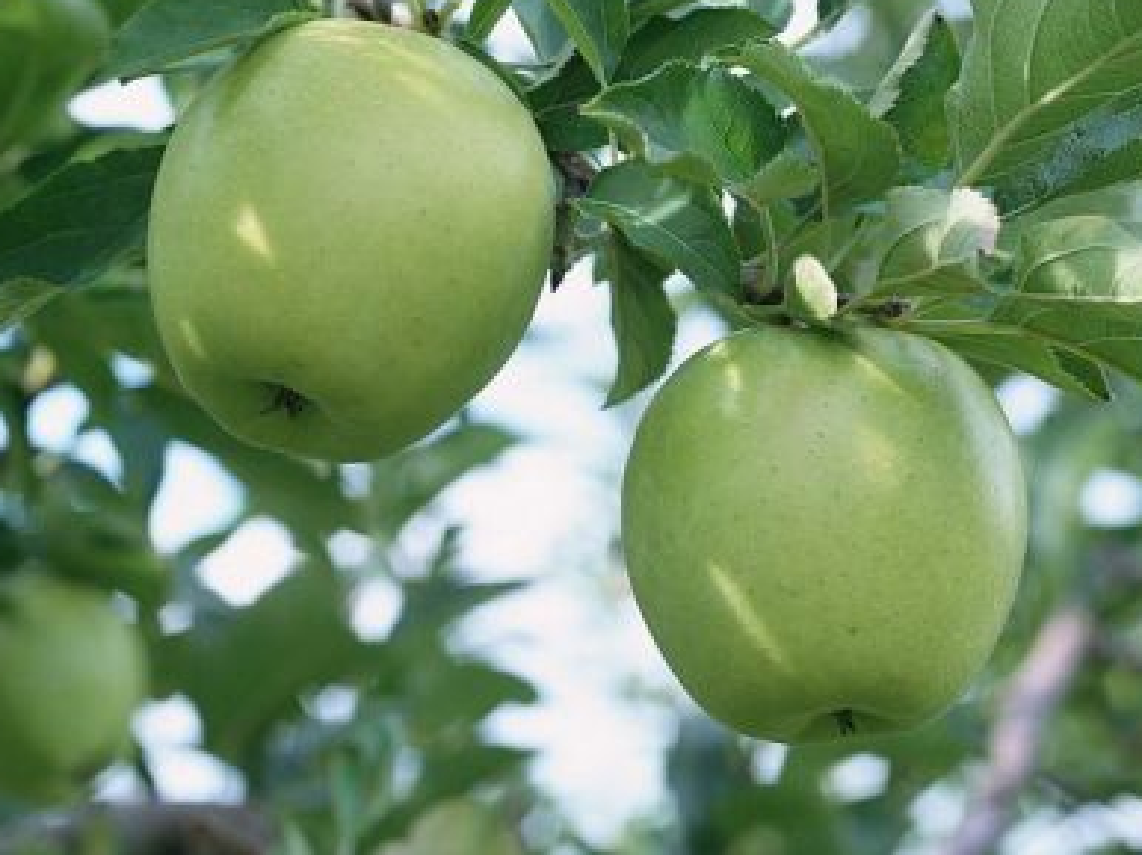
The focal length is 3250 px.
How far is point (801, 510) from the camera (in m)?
0.583
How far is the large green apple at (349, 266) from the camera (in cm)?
57.7
